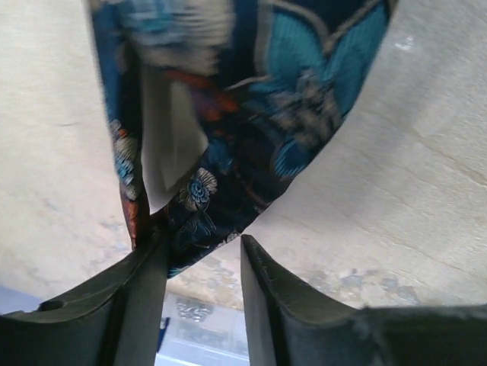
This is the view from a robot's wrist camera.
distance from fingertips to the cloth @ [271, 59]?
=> 9.0 centimetres
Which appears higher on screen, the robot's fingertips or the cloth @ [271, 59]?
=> the cloth @ [271, 59]
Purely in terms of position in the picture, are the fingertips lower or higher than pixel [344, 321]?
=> higher
